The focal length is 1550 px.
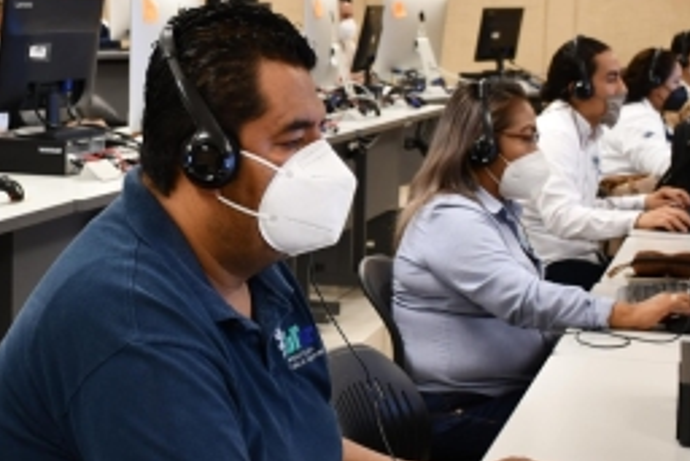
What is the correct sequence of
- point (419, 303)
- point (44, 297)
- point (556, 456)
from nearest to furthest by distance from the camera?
point (44, 297) → point (556, 456) → point (419, 303)

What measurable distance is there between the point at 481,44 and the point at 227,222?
756 cm

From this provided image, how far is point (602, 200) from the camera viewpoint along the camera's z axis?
5.34 m

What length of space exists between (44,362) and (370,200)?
5.63 meters

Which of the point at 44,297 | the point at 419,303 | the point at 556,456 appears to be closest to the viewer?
the point at 44,297

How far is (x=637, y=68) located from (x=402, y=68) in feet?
8.08

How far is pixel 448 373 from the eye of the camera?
10.5 ft

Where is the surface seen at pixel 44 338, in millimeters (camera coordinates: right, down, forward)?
(-276, 100, 1407)

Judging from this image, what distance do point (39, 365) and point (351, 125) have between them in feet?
16.7

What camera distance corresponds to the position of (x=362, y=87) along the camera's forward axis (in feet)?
25.1

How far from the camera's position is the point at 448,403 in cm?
320

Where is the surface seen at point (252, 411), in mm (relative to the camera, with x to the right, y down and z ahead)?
(-91, 176, 1507)

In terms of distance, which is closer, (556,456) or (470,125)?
(556,456)

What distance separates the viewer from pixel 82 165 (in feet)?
14.1

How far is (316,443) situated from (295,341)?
0.12 meters

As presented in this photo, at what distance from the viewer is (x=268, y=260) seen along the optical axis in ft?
5.33

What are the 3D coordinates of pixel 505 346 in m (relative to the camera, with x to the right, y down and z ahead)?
(0.32, 0.24, 3.24)

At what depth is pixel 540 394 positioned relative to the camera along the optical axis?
248 centimetres

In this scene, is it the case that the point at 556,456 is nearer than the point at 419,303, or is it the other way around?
the point at 556,456

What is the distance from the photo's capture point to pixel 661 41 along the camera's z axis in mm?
11504

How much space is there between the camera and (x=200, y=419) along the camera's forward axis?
1.35 m

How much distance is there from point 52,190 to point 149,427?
2708mm
